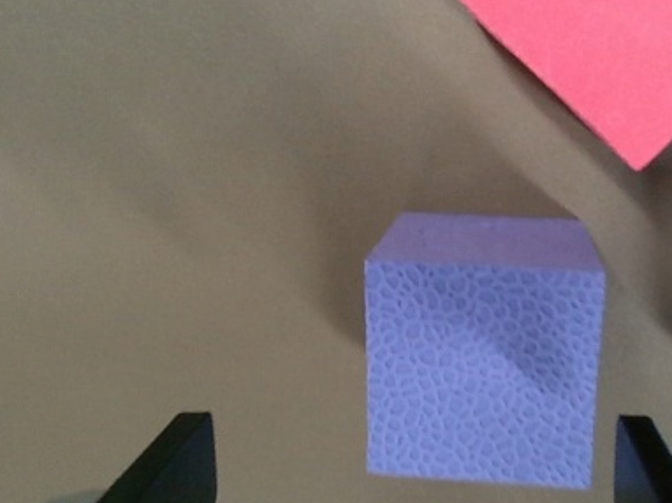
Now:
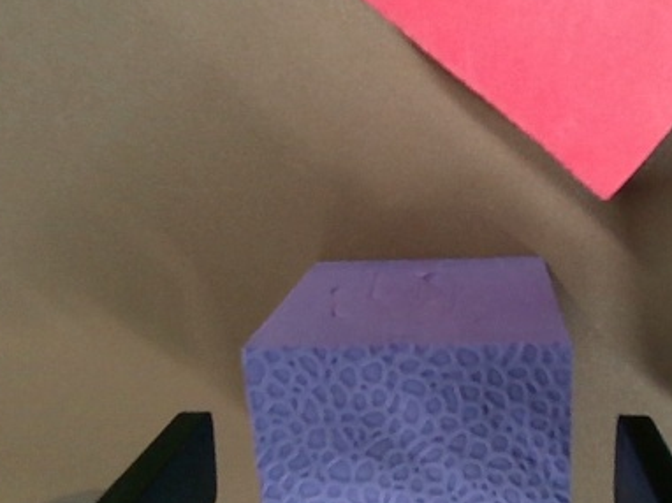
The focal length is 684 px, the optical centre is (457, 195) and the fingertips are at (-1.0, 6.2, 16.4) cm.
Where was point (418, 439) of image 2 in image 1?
[486, 337]
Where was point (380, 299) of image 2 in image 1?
[459, 238]
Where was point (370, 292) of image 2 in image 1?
[450, 234]
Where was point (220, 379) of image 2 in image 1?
[319, 300]
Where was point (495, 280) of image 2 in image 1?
[546, 233]
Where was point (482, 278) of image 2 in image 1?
[536, 232]
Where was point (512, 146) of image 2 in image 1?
[565, 131]
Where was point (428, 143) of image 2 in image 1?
[499, 124]
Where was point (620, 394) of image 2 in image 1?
[635, 336]
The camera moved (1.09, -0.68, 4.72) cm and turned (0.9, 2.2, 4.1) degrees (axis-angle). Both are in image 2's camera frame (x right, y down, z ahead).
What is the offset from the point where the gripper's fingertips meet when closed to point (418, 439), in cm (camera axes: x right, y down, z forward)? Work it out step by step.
Same point in image 1: (486, 337)
Lens distortion: small
With the camera's turn undone = (486, 337) rotated by (-0.9, -2.2, -4.1) degrees = (470, 347)
Parallax in y = 347 - 439 = -92 px
Pixels from centre = 347 - 195 = 152 px
Depth = (focal length * move down - pixels from centre * move ahead) / parallax = (684 * (-0.68) - 152 * 4.72) / (-92) = (-465.12 - 717.44) / (-92) = -1182.56 / (-92) = 12.9 cm
Right of the camera = (x - centre x) * depth / focal length = (418 - 457) * 12.9 / 684 = -0.7 cm
Down from the camera = (y - centre y) * depth / focal length = (439 - 195) * 12.9 / 684 = 4.6 cm
Offset = (right, down, depth) - fingertips = (-0.7, 4.6, 12.9) - (-1.0, 6.2, 16.4) = (0.3, -1.6, -3.5) cm
Would the fingertips close on that exact spot? no
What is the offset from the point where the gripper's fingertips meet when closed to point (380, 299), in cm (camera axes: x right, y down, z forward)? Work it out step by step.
Same point in image 1: (459, 238)
Lens distortion: small
With the camera's turn undone = (459, 238) rotated by (-0.9, -2.2, -4.1) degrees = (436, 250)
Parallax in x = 436 - 380 = 56 px
Pixels from centre = 436 - 457 = -21 px
Depth = (focal length * move right - pixels from centre * move ahead) / parallax = (684 * 1.09 - (-21) * 4.72) / 56 = (745.56 - (-99.12)) / 56 = 844.68 / 56 = 15.1 cm
Right of the camera = (x - centre x) * depth / focal length = (380 - 457) * 15.1 / 684 = -1.7 cm
Down from the camera = (y - centre y) * depth / focal length = (299 - 195) * 15.1 / 684 = 2.3 cm
Offset = (right, down, depth) - fingertips = (-1.7, 2.3, 15.1) - (-1.0, 6.2, 16.4) = (-0.7, -3.9, -1.3) cm
Would the fingertips close on that exact spot? no
